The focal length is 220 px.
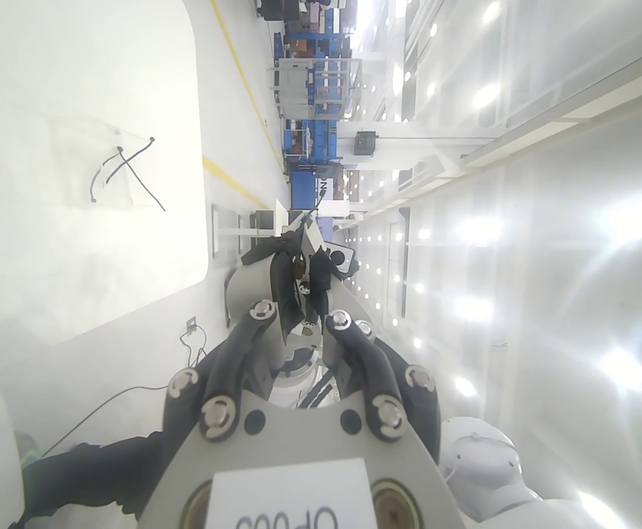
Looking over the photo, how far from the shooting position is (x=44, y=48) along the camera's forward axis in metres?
0.225

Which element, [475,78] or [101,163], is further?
[475,78]

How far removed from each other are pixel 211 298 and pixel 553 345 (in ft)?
14.398

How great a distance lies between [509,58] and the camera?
3.418 m

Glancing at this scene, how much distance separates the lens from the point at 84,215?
0.884 ft

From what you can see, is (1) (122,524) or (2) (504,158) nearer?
(1) (122,524)

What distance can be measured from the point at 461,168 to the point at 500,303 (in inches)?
98.88

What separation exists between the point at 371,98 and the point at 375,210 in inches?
107.93

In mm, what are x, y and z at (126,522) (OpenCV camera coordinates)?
(-838, 1190, 1024)

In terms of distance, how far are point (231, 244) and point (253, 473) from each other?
263.5cm

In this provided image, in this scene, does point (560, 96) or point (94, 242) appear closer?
point (94, 242)

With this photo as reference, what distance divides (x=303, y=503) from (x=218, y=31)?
3.092 meters

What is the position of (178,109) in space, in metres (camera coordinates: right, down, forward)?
(-0.263, -0.309, 0.453)

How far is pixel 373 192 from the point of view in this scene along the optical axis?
672.9cm

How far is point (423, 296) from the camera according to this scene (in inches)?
207.90

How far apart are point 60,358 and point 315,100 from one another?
18.262 ft

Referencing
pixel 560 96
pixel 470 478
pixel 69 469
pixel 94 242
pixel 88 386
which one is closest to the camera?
pixel 94 242

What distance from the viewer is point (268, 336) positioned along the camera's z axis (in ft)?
0.292

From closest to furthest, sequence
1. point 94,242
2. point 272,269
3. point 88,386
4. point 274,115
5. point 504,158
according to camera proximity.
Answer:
1. point 272,269
2. point 94,242
3. point 88,386
4. point 504,158
5. point 274,115

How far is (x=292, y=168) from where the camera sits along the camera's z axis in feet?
18.906

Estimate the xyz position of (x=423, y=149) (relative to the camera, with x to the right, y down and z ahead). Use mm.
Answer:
(2560, -2529, 4989)

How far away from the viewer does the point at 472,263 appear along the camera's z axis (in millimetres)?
4135

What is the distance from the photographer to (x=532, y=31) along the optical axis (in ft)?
10.236
